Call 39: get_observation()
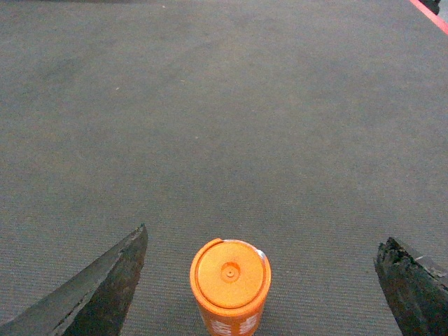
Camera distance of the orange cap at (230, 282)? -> 6.0 in
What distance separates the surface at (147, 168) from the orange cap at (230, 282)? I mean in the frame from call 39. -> 8.2 in
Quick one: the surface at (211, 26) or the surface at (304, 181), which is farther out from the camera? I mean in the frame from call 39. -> The surface at (211, 26)
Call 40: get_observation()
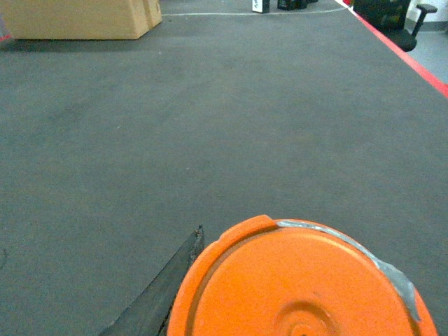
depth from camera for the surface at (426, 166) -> 15.9 in
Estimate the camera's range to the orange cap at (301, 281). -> 2.6 in
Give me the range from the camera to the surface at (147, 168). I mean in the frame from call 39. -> 12.9 in
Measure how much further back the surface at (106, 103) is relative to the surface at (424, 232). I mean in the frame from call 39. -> 6.2 in
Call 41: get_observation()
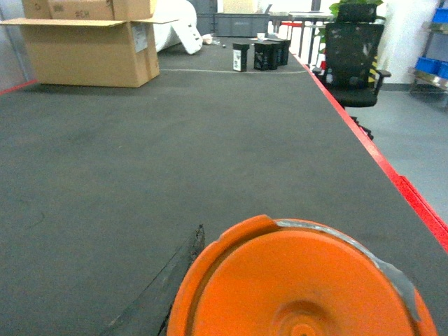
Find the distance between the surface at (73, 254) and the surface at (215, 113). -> 25.1 in
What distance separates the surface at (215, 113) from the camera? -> 36.6 in
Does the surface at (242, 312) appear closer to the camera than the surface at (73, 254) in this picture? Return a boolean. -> True
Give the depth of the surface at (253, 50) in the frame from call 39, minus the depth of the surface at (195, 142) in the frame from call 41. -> -7.2 in
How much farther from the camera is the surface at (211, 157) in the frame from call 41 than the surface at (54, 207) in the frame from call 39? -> 15.1 in
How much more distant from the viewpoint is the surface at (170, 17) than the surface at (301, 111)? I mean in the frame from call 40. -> 25.9 in
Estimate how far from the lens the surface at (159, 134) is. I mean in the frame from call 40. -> 19.4 in
